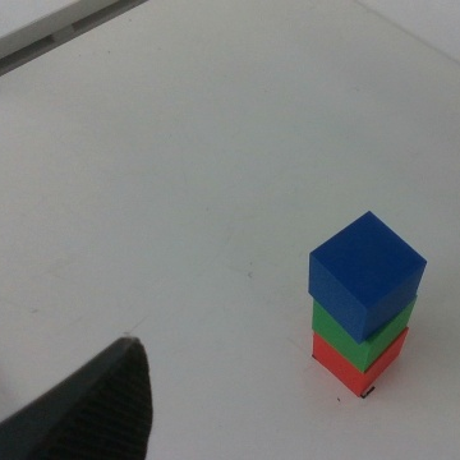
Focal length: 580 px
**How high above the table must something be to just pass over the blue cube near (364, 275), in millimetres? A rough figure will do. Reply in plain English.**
Its top is 152 millimetres up.

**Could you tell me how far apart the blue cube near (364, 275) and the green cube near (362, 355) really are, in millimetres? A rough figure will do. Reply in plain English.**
Around 78 millimetres.

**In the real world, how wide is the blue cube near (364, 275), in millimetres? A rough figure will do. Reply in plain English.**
Probably around 65 millimetres.

